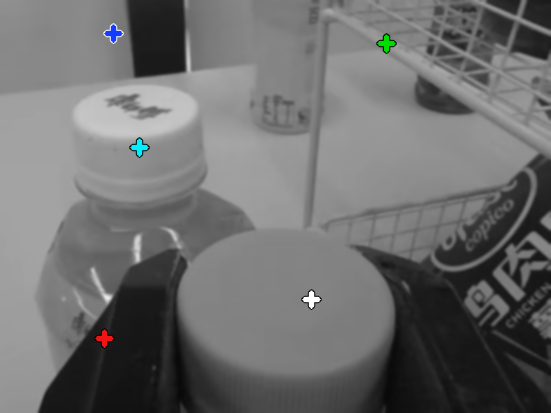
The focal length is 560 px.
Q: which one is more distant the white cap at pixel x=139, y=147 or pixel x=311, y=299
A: the white cap at pixel x=139, y=147
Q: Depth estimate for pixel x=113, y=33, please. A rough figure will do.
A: 68 cm
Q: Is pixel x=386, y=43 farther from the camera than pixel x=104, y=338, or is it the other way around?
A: pixel x=386, y=43
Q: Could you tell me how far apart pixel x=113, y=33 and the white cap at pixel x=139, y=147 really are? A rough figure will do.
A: 63 cm
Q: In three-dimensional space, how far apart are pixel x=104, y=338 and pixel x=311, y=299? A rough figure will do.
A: 3 cm
